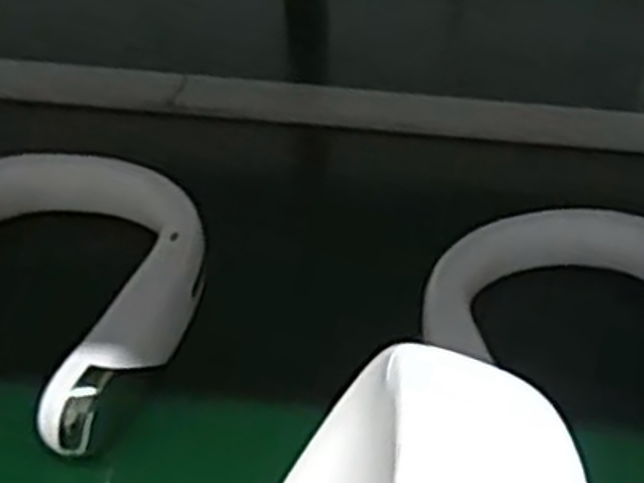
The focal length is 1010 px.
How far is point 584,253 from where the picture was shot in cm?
60.0

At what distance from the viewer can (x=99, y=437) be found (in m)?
0.542

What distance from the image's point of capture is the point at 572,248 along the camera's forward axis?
1.975ft

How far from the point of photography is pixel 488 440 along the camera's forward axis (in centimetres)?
21.7

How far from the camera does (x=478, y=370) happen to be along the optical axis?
0.804 ft
